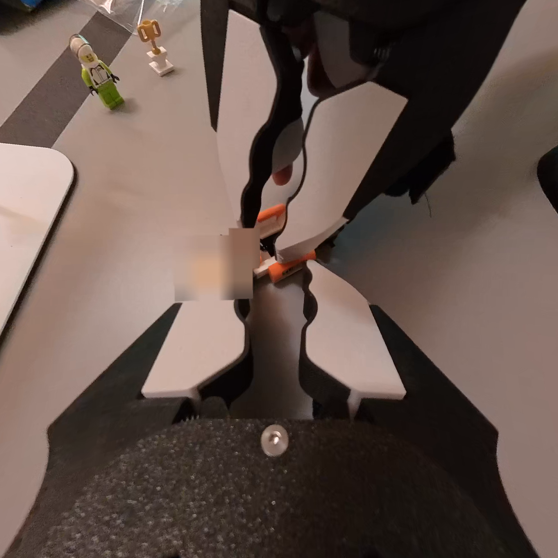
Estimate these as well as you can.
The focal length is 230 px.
**Work out how far the spot at pixel x=98, y=124 is from the camera's viewpoint. Answer in cm.**
19.6 centimetres

**how far away is the spot at pixel x=336, y=400 from the camera in this shot
Answer in cm.**
6.6 centimetres

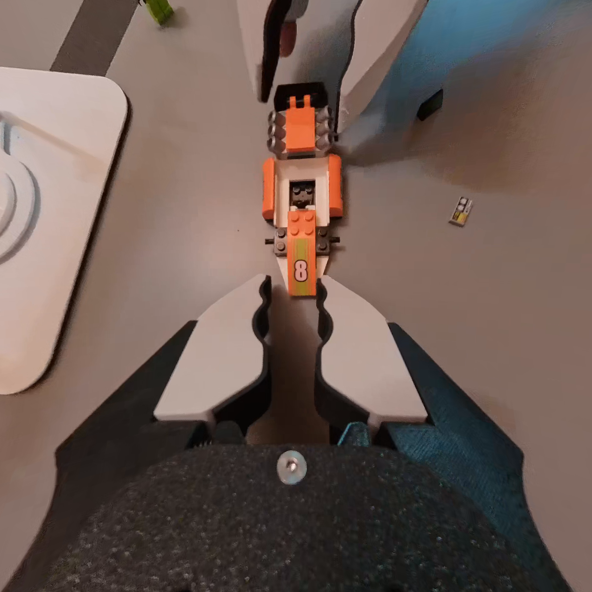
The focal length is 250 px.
**Work out how far the spot at pixel x=100, y=44 is from the camera's viewpoint. Answer in cm.**
19.0 centimetres

**how far away is the spot at pixel x=584, y=183 from the camera in this shot
Answer in cm.**
14.4 centimetres

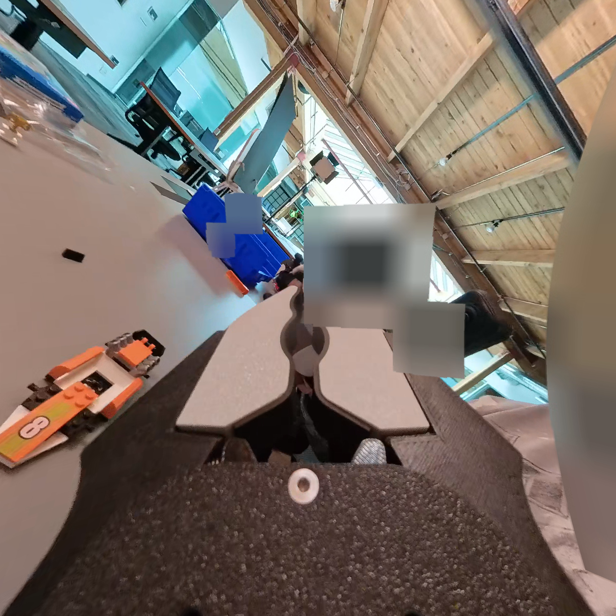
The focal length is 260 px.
**Work out how far the spot at pixel x=245, y=175 is from the camera's viewpoint. Answer in cm.**
110.0 centimetres

**how far away is the spot at pixel x=427, y=182 from the camera in this shot
Answer in cm.**
480.5 centimetres

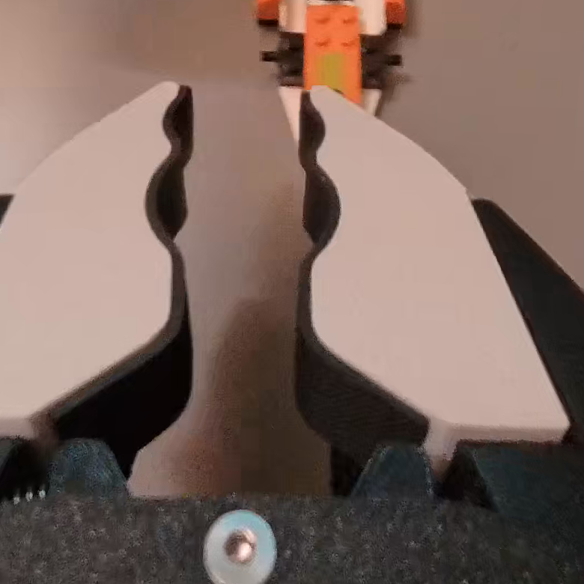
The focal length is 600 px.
**Work out how far the spot at pixel x=424, y=96 is from the camera's viewpoint. Answer in cm.**
18.7 centimetres

**how far away is the spot at pixel x=277, y=64 from the camera in this shot
Answer in cm.**
18.1 centimetres

